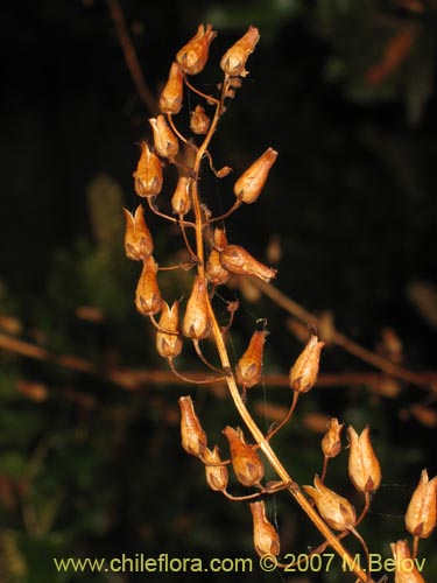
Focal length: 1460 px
**Question:** Okay, and how long is the dried seed capsule located at (363,462)?
**Answer:** 0.011 m

**Question:** what depth is the dried seed capsule located at (363,462) at
**Answer:** 0.238 m

**Question:** How wide is the dried seed capsule located at (363,462), for grasping purposes?
**Answer:** 0.005 m

